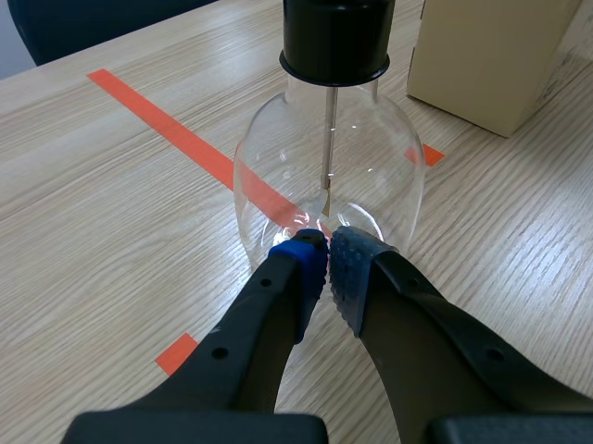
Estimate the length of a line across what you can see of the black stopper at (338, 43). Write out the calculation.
Real size ≈ 3.5 cm
Edges: (283, 43), (387, 43)
Size in the image = 387 - 283 = 104 px
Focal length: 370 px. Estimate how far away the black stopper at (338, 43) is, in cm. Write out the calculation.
Depth = focal length × real size / size in the image = 370 × 3.5 / 104 = 12.5 cm
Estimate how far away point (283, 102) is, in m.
0.144
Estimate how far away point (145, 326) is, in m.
0.193
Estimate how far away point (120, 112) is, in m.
0.324
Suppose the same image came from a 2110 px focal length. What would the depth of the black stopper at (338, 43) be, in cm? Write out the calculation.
Depth = focal length × real size / size in the image = 2110 × 3.5 / 104 = 71.0 cm
